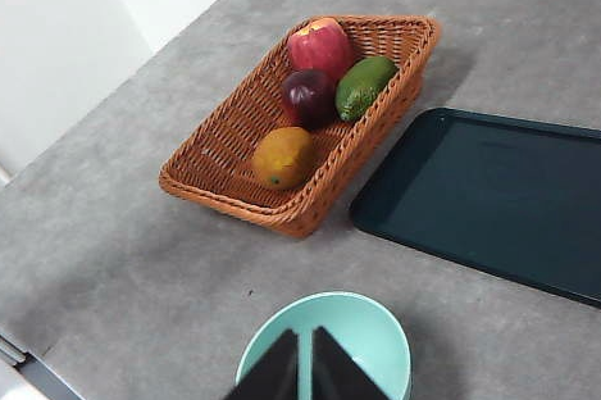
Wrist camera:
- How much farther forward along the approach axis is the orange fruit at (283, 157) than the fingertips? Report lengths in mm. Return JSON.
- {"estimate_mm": 421}
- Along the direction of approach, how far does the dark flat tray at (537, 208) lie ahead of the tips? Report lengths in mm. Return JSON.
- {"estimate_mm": 328}
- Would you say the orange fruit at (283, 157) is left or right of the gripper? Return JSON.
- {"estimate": "left"}
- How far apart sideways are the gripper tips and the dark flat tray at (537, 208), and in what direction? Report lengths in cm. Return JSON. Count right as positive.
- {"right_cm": 18.8}
